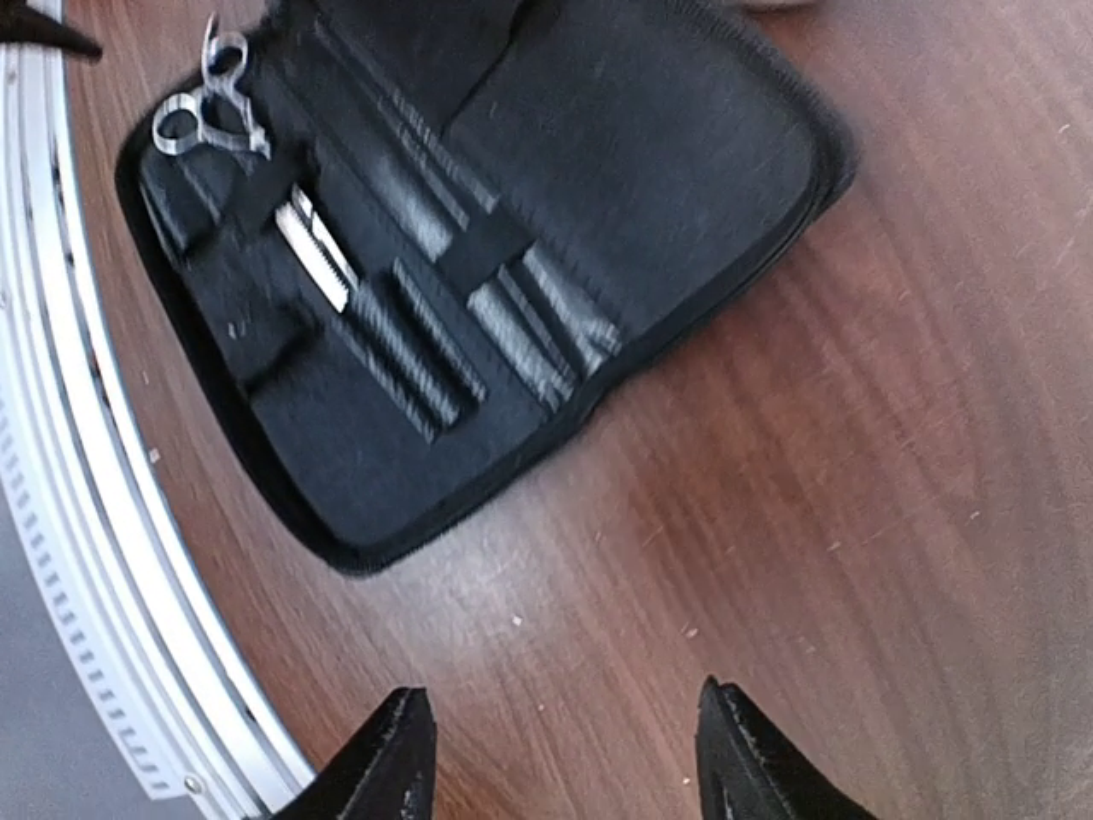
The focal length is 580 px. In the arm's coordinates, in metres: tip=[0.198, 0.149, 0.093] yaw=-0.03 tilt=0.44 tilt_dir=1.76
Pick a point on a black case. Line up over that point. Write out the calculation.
Black case: at (549, 180)
Going straight down, the gripper lands at: (592, 578)
Offset right in the image ≈ -0.010 m
Offset up in the image ≈ 0.123 m
Image right, in the arm's axes = (cos(yaw), sin(yaw)) = (cos(-0.03), sin(-0.03)) = (1.000, -0.030)
Image up, in the arm's axes = (-sin(yaw), cos(yaw)) = (0.030, 1.000)
Move = offset right × image right + offset up × image up = -0.010 × (1.000, -0.030) + 0.123 × (0.030, 1.000) = (-0.006, 0.123) m
New position = tip + move = (0.198, 0.149) + (-0.006, 0.123) = (0.192, 0.272) m
Length of the move = √((-0.006)² + 0.123²) = 0.123 m
Lined up to begin with (within 0.02 m)? 0.123 ≥ 0.02, so no
